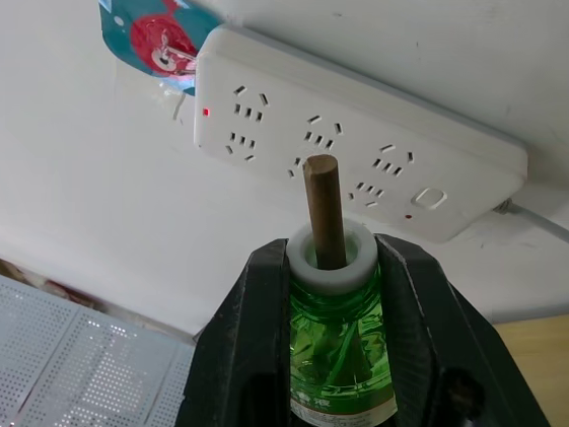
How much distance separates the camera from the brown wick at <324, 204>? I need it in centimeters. Close to 8.2 centimeters.
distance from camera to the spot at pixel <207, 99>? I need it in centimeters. It's roughly 21.9 centimeters from the lens.
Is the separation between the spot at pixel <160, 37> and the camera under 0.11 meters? nope
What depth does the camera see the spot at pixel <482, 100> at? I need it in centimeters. Its depth is about 19.8 centimeters.
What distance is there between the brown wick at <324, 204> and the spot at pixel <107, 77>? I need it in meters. Somewhere around 0.271 meters.
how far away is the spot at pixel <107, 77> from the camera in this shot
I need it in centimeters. About 29.3 centimeters.
